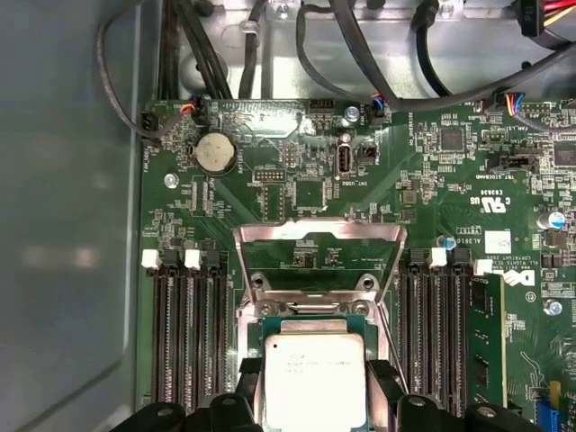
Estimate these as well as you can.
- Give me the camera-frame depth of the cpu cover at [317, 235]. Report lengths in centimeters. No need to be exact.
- I'd say 18 cm.
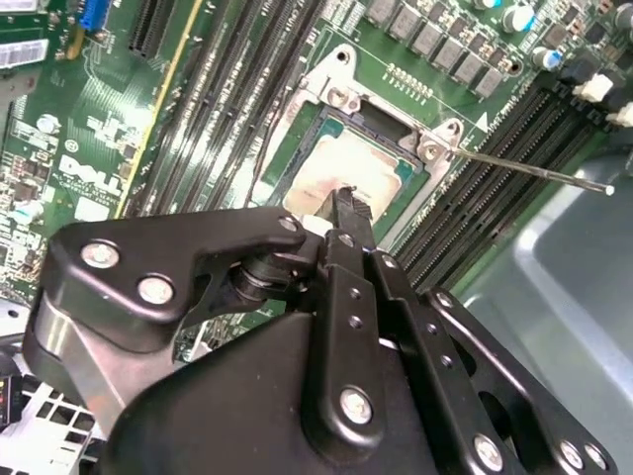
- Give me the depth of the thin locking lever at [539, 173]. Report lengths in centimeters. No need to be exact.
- I'd say 12 cm.
